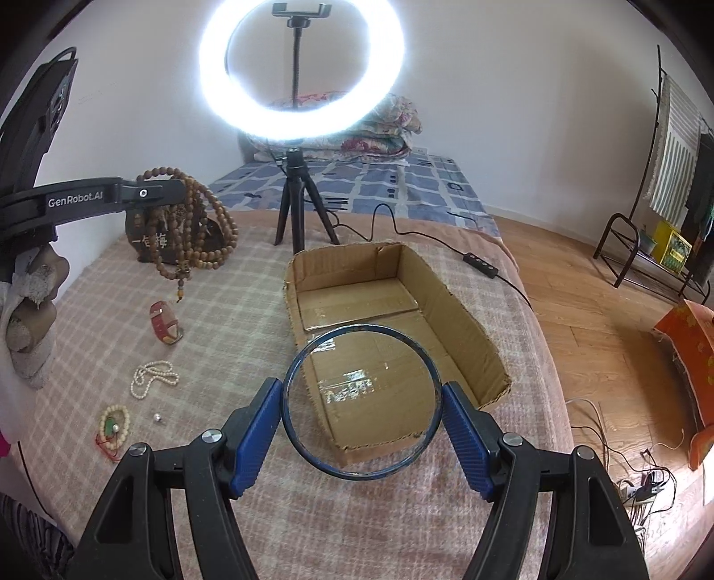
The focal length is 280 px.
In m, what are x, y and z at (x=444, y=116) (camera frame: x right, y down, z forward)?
(0.487, -1.103, 1.224)

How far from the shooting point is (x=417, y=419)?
24.4cm

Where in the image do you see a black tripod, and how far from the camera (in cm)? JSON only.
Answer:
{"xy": [294, 209], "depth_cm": 38.3}

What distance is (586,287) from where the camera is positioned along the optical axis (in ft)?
3.440

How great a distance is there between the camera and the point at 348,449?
0.173 m

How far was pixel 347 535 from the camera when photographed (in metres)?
0.173

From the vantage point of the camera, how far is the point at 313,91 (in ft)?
3.905

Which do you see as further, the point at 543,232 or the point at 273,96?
the point at 543,232

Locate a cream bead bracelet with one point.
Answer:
(114, 422)

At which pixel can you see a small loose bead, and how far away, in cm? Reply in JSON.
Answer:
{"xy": [156, 417], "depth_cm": 22.7}

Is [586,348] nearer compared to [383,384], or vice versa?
[383,384]

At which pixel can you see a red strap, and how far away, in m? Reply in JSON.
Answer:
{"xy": [165, 323], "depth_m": 0.285}

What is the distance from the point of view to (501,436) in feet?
0.231

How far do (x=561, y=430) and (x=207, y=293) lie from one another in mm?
530

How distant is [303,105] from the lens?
0.885 m

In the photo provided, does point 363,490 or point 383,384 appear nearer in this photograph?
point 363,490

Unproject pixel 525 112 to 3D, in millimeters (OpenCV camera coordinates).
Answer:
(965, -1148, 1065)

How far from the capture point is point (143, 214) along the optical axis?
1.286ft

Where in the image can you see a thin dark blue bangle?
[361,328]

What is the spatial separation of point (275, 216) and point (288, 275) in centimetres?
33.4

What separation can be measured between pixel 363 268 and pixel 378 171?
73.1 cm

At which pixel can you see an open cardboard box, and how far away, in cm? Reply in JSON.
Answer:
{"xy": [459, 321], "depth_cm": 29.5}

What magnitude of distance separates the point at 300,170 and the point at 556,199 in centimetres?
180.1
